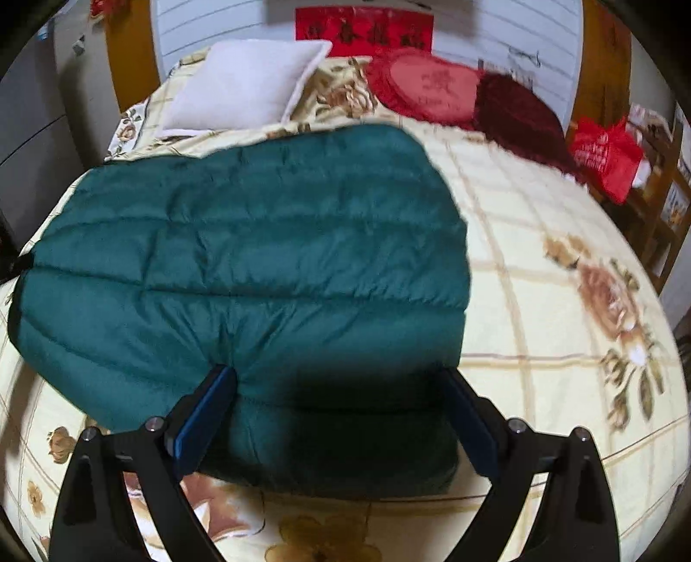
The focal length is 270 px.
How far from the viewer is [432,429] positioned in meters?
0.102

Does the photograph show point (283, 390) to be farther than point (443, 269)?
No

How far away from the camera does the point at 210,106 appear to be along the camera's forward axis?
0.499 metres

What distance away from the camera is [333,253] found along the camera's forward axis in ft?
0.419

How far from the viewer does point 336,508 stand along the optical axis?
0.108m

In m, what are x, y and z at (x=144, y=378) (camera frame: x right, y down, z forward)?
(-0.096, 0.042, 0.104)

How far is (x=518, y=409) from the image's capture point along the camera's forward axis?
0.133 metres

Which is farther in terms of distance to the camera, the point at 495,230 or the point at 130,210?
the point at 495,230

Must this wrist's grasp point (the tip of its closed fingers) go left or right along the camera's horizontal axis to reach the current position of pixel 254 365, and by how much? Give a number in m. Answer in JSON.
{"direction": "left", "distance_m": 0.036}

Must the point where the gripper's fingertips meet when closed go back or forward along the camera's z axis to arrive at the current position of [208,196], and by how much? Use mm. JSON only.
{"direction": "forward", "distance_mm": 29}

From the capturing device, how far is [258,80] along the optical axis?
486mm

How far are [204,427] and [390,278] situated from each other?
0.101 meters

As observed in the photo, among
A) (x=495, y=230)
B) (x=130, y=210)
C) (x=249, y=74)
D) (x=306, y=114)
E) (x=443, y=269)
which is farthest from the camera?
(x=306, y=114)

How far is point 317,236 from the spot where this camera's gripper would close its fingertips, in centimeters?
6.7

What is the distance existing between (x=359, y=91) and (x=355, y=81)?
0.145 feet

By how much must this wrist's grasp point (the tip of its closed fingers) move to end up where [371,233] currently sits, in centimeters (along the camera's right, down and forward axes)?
(1.9, -6.9, 0.7)

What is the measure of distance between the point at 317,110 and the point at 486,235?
0.654 metres

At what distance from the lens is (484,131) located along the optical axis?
1.976 ft

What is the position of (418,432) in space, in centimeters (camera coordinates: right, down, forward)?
(3.7, 6.1, 10.1)

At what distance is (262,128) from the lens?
49.6cm

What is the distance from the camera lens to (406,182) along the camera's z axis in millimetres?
165

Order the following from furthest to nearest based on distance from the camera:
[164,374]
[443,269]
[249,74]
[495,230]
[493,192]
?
[249,74]
[493,192]
[495,230]
[443,269]
[164,374]

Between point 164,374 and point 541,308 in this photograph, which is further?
point 541,308

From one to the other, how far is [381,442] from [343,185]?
14.7cm

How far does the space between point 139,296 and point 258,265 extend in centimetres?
6.9

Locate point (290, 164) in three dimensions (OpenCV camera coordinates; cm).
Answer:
(-3.3, -10.1, 18.4)

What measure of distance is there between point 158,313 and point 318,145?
0.585 feet
